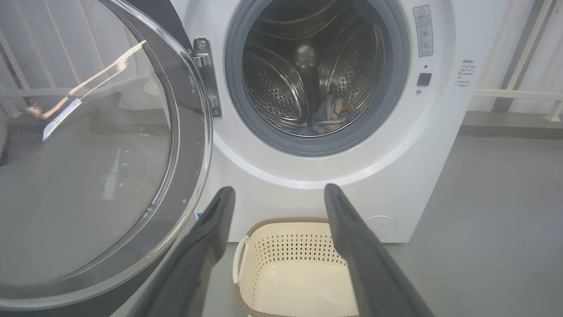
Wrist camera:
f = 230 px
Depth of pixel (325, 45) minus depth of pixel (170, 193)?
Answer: Approx. 31.0 cm
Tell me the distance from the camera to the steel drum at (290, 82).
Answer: Approx. 70.7 cm
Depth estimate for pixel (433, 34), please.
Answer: Approx. 35.1 cm
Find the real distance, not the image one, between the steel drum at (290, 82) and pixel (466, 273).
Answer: Approx. 69.1 cm
